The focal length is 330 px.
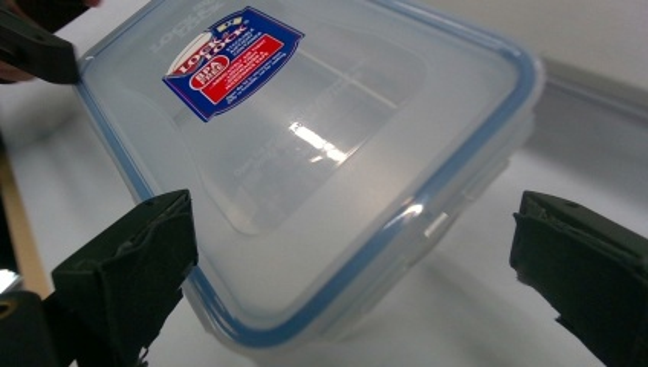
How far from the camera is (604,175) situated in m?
0.14

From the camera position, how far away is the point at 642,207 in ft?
0.43

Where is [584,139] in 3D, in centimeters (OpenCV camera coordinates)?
(11.7, -1.9, 14.8)

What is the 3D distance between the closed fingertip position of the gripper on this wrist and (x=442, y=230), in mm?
50

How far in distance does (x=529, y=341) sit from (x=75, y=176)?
0.29 m

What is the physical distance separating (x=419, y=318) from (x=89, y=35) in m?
0.40

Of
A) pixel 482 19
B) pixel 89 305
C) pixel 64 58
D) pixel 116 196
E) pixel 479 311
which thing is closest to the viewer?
pixel 89 305

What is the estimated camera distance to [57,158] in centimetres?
25.7

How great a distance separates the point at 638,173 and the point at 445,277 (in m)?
0.09

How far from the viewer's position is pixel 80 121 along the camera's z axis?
27.2 cm

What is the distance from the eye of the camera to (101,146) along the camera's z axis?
0.821 ft

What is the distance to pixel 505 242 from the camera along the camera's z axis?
0.14m

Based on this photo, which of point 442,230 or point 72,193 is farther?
point 72,193

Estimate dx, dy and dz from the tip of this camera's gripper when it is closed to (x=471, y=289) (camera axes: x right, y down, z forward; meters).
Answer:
(0.052, 0.037, 0.023)

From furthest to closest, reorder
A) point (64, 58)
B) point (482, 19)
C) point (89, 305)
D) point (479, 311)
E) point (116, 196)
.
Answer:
point (116, 196) → point (482, 19) → point (64, 58) → point (479, 311) → point (89, 305)

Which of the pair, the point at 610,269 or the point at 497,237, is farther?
the point at 497,237

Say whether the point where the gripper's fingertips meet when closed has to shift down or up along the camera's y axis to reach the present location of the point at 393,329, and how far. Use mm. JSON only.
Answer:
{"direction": "down", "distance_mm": 54}

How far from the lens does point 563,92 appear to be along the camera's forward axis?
0.527ft

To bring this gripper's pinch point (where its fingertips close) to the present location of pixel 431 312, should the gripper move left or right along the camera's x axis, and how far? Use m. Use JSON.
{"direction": "right", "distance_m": 0.035}

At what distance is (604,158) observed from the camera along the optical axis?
0.14m

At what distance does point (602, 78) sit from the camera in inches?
5.69

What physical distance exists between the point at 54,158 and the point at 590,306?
1.083ft

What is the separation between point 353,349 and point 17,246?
240mm

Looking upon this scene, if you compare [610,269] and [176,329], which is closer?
[610,269]

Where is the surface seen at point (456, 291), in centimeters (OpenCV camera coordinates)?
(5.5, 4.5, 13.6)

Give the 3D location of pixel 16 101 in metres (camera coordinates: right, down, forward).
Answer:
(-0.293, -0.078, 0.315)

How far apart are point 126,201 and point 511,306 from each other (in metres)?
0.22
